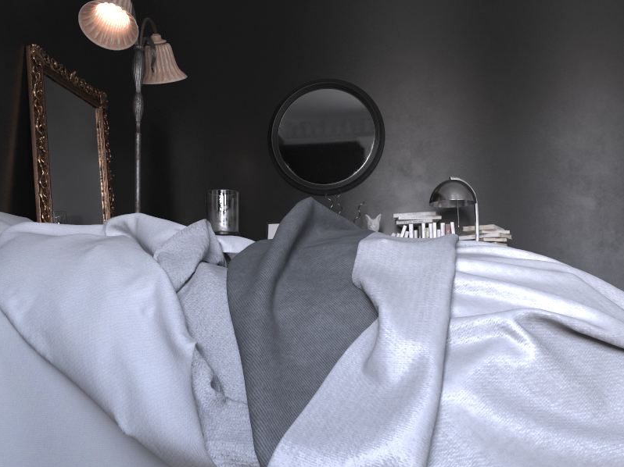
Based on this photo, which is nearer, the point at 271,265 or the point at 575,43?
the point at 271,265

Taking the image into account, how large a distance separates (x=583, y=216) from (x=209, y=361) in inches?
172

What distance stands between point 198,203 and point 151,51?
1447mm

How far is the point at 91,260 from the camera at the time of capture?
1.61m

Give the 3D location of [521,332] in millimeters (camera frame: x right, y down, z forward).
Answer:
(362, 171, 1186)

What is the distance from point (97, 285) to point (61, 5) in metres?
3.75

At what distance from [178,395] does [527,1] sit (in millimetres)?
4976

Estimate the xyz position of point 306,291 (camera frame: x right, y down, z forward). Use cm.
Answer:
(-1, 12, 139)

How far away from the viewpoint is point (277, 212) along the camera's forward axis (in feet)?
17.9

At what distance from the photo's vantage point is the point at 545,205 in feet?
16.9

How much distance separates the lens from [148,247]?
5.78 ft

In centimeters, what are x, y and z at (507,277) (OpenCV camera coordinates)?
(40, 9, 141)

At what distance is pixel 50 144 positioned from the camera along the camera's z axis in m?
4.31

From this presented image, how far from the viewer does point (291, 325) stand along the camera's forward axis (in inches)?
51.8

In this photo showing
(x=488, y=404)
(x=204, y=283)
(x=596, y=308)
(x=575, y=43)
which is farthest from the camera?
(x=575, y=43)

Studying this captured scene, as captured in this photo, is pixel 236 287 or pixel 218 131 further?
pixel 218 131

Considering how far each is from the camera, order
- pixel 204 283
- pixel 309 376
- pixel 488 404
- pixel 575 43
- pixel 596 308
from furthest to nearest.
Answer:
pixel 575 43 > pixel 204 283 > pixel 596 308 > pixel 309 376 > pixel 488 404

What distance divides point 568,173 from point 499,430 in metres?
4.43

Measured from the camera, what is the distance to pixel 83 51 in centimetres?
495

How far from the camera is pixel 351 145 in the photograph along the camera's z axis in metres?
5.41

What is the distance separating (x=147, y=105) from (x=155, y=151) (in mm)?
387

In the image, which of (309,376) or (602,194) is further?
(602,194)

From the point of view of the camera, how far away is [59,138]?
4.43m
